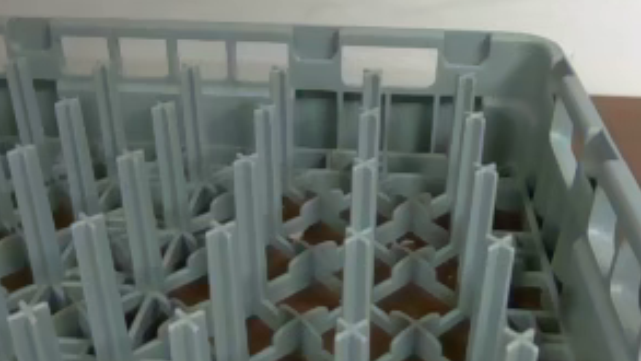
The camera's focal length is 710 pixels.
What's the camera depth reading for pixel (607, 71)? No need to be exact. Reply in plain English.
Pixel (607, 71) sits about 60 centimetres away.

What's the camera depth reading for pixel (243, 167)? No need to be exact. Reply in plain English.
Pixel (243, 167) sits about 32 centimetres away.

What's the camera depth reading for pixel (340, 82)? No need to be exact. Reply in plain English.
Pixel (340, 82) sits about 47 centimetres away.

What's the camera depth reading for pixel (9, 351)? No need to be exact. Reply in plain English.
Pixel (9, 351) sits about 32 centimetres away.

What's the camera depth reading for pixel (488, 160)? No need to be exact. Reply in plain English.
Pixel (488, 160) sits about 47 centimetres away.

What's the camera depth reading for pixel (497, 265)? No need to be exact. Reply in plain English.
Pixel (497, 265) sits about 27 centimetres away.

